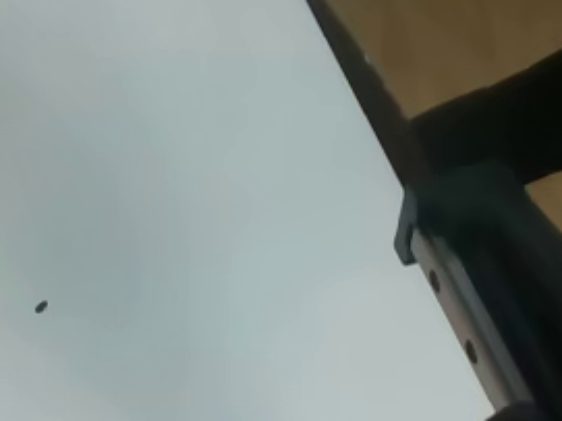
Of the two, the spot at pixel column 332, row 361 and the spot at pixel column 50, row 123, which is closest to the camera?
=> the spot at pixel column 50, row 123
Can you tell if the spot at pixel column 113, row 293 is closer to the camera than the spot at pixel column 440, row 65? True or false?
=> true
Report the depth value at the spot at pixel column 326, row 361.
=> ~0.589 m
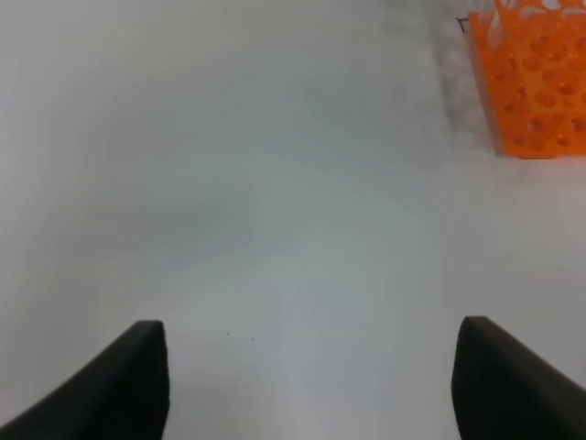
Of the two, the spot at pixel column 440, row 295 and the spot at pixel column 468, row 116, which is closest to the camera?
=> the spot at pixel column 440, row 295
Can you tell if the spot at pixel column 494, row 257 is closer to the camera than the spot at pixel column 131, row 83? True or false?
=> true
Report the depth value at the spot at pixel column 60, row 126.
=> ~0.445 m
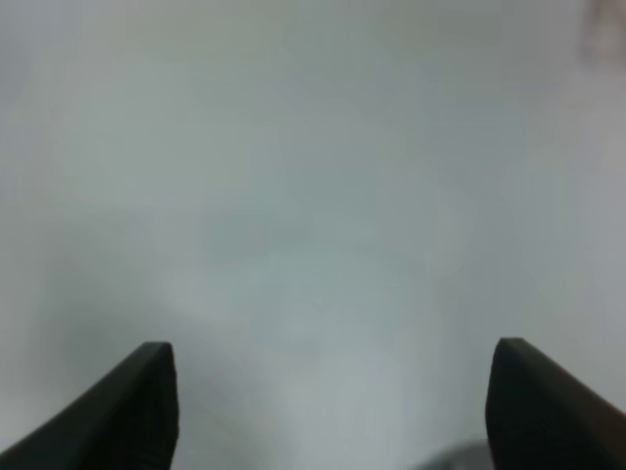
Of the two, the spot at pixel column 120, row 335 and the spot at pixel column 124, row 132, which is closest to the camera?
=> the spot at pixel column 124, row 132
Can you tell if the spot at pixel column 267, row 201 is closer to the camera than the spot at pixel column 281, row 440? True or false?
=> true
Report the depth value at the spot at pixel column 309, row 419.
=> ~0.357 m
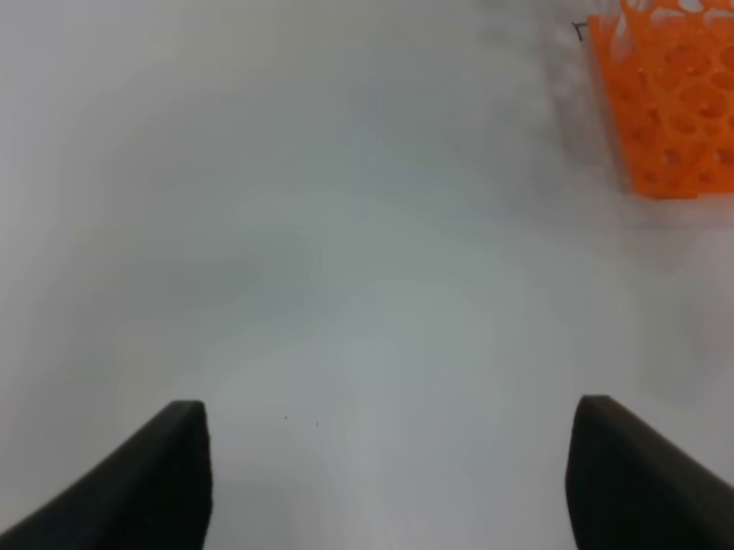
Of the two, the spot at pixel column 461, row 199 and the spot at pixel column 449, row 415, which is closest to the camera?
=> the spot at pixel column 449, row 415
Report the depth value at the spot at pixel column 498, row 500.
=> ~0.350 m
